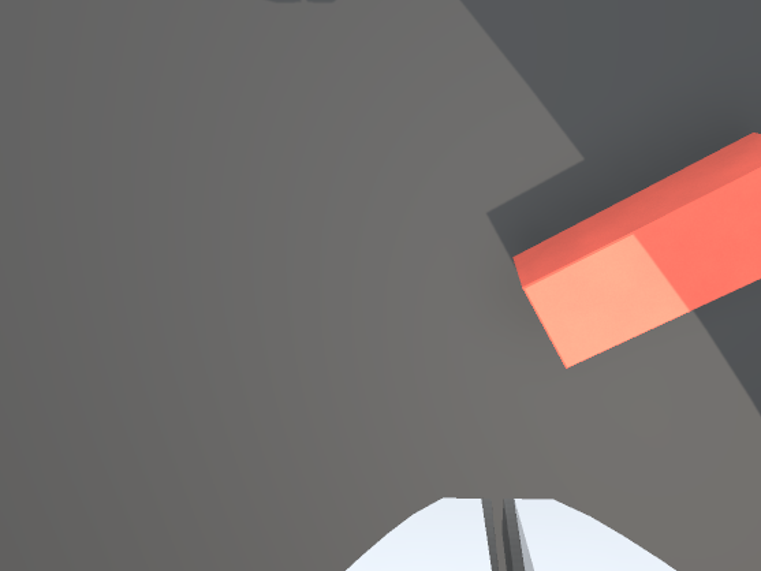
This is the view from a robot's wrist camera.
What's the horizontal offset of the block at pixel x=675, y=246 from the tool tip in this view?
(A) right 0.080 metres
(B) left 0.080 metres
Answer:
A
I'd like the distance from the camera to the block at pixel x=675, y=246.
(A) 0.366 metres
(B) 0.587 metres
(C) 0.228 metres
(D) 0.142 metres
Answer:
C
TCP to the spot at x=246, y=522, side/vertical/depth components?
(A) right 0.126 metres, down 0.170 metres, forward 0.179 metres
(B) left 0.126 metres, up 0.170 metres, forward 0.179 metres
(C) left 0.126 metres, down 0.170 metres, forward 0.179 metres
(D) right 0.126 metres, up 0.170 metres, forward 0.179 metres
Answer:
C
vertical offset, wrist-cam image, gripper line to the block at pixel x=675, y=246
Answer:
Up 0.012 metres
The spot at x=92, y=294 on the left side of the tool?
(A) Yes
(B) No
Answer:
A
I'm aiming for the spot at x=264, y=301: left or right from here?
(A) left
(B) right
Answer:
A
